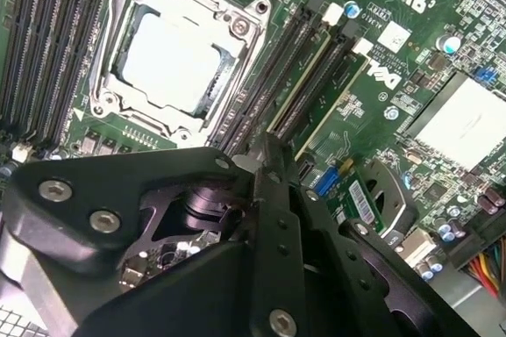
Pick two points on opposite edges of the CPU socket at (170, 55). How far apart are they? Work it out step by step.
Actual size ≈ 7.4 cm
Edge pixels: (107, 36), (243, 78)
Apparent size = √((243 - 107)² + (78 - 36)²) = 142 px
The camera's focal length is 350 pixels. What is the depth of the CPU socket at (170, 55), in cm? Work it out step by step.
Distance from the camera = focal length × actual size / apparent size = 350 × 7.4 / 142 = 18.2 cm
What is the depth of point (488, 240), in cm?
21.8
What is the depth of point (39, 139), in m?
0.209
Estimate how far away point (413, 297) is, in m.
0.101
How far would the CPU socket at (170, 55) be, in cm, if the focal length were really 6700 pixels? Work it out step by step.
Distance from the camera = focal length × actual size / apparent size = 6700 × 7.4 / 142 = 349.2 cm
